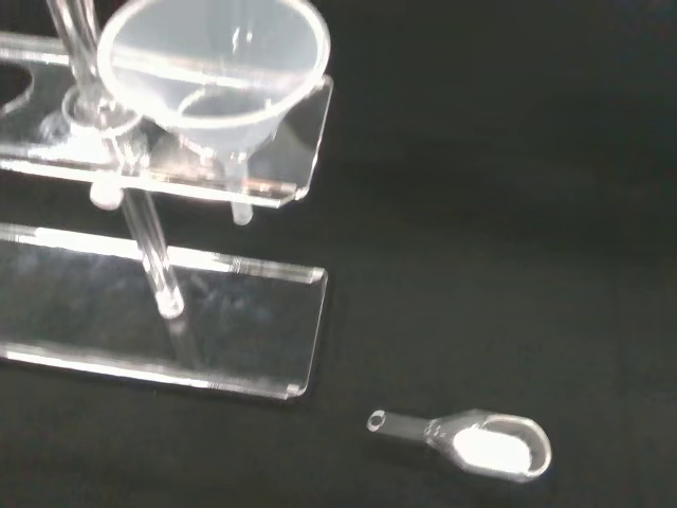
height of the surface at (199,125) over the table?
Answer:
about 21.7 cm
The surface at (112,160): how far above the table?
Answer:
about 17.9 cm
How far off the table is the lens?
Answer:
about 38.5 cm
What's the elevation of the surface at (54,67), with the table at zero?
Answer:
about 18.3 cm
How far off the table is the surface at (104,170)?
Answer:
about 17.8 cm
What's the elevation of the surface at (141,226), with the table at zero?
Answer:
about 10.0 cm
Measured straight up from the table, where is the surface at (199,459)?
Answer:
about 0.0 cm
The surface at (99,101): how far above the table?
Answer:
about 18.6 cm
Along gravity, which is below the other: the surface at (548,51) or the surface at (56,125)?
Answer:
the surface at (548,51)
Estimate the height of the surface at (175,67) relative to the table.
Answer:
about 19.8 cm
